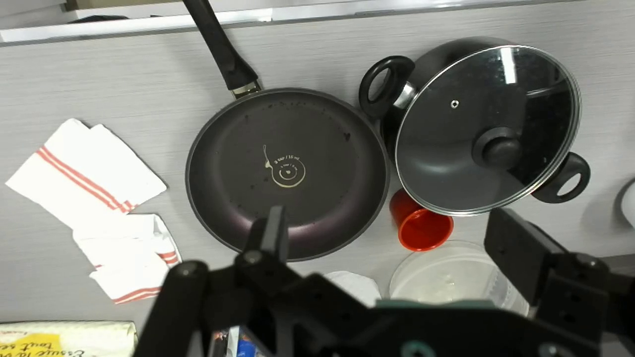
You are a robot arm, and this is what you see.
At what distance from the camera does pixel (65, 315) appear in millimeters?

759 mm.

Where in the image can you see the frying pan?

(287, 173)

